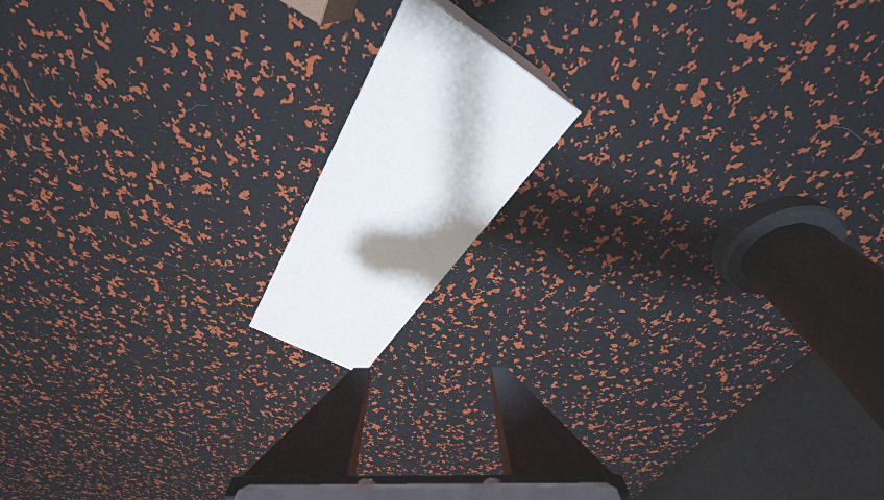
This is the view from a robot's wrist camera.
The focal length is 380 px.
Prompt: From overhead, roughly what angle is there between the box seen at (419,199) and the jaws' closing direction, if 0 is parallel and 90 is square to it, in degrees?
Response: 59

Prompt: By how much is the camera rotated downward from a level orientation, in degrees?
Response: 56

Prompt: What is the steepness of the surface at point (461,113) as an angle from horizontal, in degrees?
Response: 0

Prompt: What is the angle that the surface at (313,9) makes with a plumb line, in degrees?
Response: 90

